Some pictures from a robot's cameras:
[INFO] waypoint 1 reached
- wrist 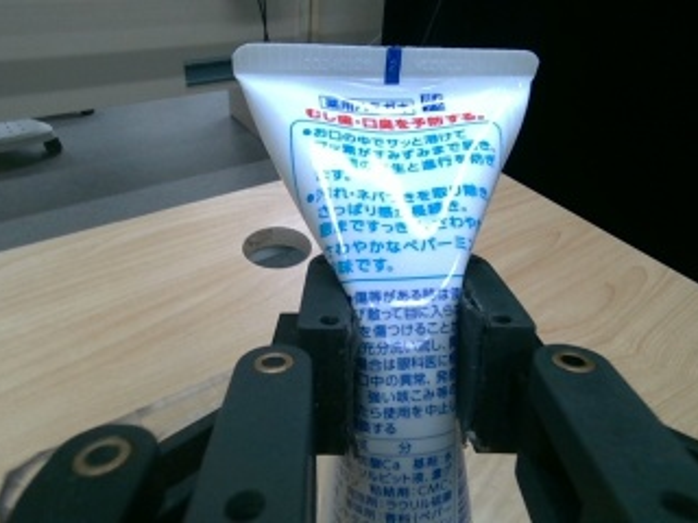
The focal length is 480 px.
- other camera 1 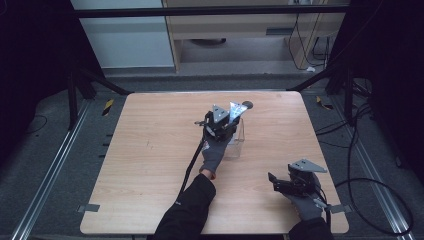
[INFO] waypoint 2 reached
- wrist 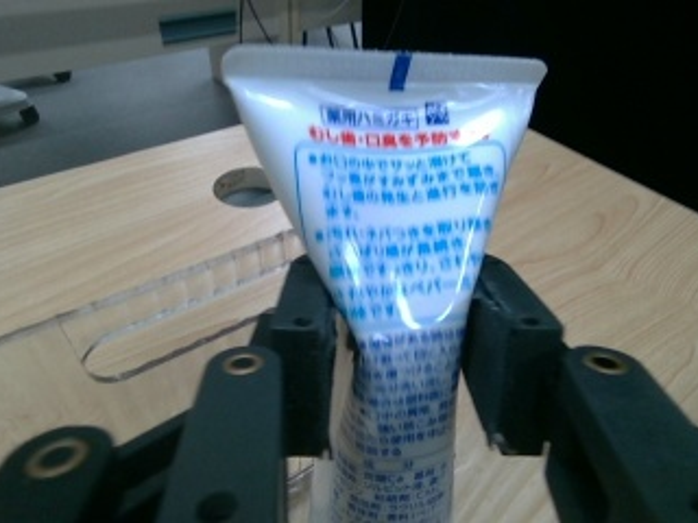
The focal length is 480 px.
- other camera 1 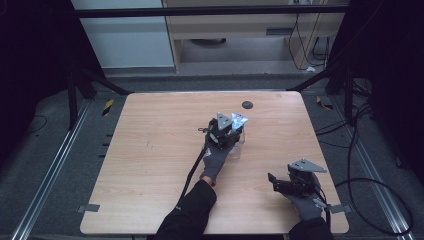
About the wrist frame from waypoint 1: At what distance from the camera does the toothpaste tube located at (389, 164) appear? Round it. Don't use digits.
four inches

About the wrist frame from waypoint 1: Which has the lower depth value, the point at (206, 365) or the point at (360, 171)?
the point at (360, 171)

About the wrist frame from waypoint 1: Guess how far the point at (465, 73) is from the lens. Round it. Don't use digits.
four inches

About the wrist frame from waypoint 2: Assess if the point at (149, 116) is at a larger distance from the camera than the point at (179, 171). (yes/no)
yes

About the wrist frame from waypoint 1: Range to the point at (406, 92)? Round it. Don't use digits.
four inches

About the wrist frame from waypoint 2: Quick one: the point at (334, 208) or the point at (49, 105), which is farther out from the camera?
the point at (49, 105)

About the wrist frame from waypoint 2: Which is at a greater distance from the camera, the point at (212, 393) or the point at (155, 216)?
the point at (155, 216)

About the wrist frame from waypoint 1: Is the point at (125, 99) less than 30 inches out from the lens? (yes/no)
no

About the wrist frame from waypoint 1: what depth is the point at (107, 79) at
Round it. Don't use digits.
forty-six inches

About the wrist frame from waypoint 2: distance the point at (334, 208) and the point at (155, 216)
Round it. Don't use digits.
ten inches

